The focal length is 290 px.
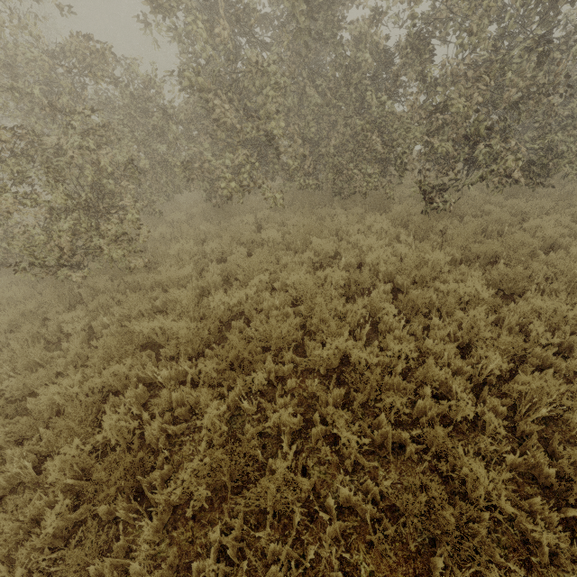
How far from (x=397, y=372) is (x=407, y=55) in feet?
21.8

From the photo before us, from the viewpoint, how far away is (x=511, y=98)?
6055 mm

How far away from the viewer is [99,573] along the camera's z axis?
287 cm

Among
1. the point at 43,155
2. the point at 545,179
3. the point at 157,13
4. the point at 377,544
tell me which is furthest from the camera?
the point at 545,179

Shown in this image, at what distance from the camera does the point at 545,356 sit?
437 centimetres

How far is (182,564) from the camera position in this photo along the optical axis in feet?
9.88

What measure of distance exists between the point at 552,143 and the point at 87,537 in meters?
12.3

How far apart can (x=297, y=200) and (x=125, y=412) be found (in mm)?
7785

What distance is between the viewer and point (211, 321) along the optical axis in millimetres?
5184

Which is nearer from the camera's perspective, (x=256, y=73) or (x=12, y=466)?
(x=12, y=466)

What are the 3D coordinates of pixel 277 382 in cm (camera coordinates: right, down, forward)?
(-18, 153, 467)

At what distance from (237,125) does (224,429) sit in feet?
20.3

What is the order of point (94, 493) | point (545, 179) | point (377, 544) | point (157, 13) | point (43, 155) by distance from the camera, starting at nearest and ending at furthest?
1. point (377, 544)
2. point (94, 493)
3. point (43, 155)
4. point (157, 13)
5. point (545, 179)

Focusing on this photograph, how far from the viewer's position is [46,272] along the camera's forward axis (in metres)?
5.95

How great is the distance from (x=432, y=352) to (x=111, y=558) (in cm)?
478

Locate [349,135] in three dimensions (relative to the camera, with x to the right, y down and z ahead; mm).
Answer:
(1798, -4515, 8523)

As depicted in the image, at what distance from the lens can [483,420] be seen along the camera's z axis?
3.93 meters

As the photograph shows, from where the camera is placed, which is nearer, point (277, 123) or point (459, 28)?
point (459, 28)

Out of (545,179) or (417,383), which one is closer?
(417,383)

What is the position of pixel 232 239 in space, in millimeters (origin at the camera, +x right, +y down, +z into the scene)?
(-1559, -1359, 7980)

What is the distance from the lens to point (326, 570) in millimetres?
2891

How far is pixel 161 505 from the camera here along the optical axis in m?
3.22

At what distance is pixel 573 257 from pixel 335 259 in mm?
5052
